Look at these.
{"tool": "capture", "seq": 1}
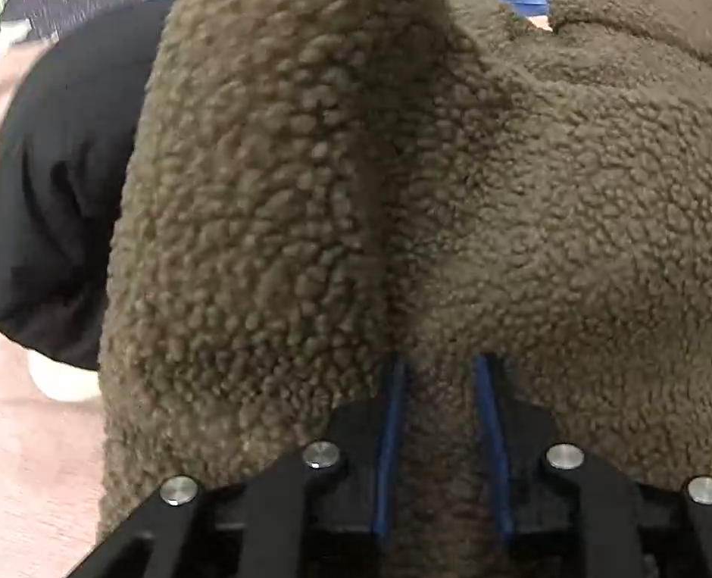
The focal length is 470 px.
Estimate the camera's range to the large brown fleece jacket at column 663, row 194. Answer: 0.099 m
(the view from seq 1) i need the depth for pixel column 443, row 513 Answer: 0.093 m
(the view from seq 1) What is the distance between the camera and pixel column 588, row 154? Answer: 0.105 m
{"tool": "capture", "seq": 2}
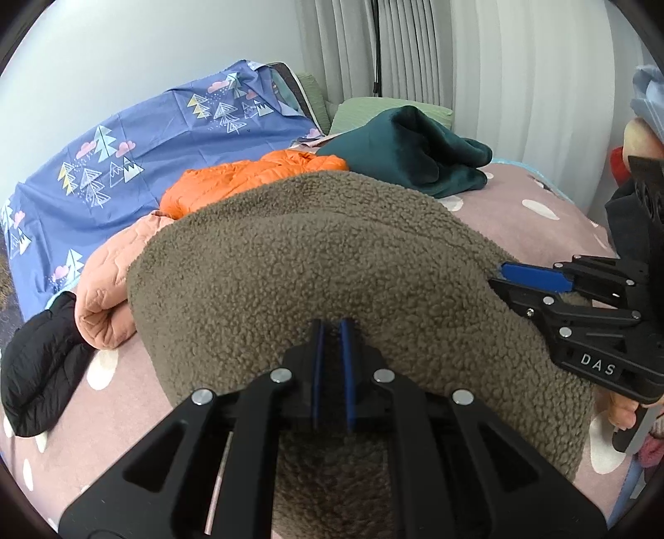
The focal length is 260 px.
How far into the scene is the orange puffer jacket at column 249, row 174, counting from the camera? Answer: 0.329 m
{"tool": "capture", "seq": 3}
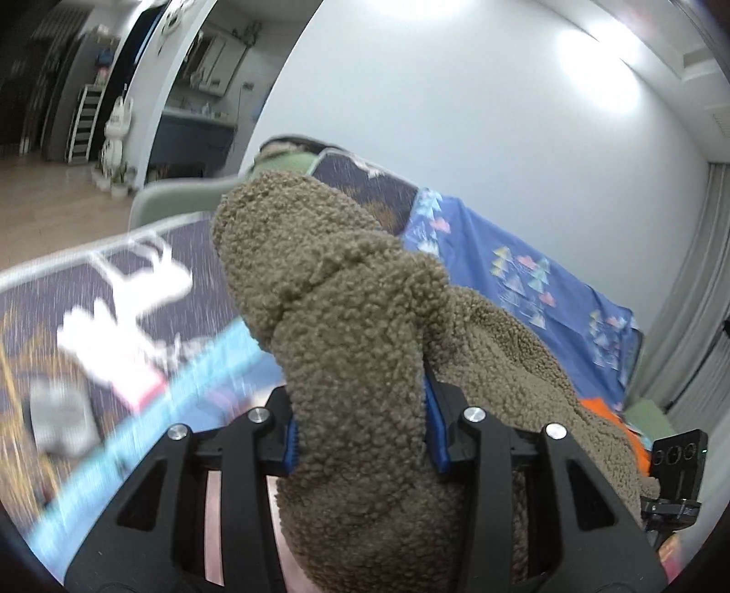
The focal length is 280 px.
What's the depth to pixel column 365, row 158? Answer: 1.177 m
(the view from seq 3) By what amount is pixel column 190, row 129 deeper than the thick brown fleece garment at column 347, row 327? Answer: 1.813 m
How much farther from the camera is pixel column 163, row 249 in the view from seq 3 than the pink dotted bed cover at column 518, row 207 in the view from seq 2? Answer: 0.113 m
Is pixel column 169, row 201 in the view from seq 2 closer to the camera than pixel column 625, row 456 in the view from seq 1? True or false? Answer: False
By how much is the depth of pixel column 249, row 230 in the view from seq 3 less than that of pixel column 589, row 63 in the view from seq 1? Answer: 0.030 m
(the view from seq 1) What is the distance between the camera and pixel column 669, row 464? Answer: 0.091 m
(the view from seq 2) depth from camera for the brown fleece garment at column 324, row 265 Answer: 0.136 m
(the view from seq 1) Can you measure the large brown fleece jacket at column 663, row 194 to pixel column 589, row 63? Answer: 0.059 m
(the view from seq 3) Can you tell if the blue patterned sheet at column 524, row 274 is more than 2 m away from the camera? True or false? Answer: False
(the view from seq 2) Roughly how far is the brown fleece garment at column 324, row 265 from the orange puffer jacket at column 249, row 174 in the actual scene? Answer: 0.257 m
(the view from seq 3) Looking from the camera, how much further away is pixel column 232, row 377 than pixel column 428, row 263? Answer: 0.255 m
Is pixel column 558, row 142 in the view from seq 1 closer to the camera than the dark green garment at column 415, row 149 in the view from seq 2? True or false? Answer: True
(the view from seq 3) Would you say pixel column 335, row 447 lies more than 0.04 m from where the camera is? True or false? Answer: True
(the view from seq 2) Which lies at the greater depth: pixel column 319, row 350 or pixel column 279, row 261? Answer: Pixel column 279, row 261
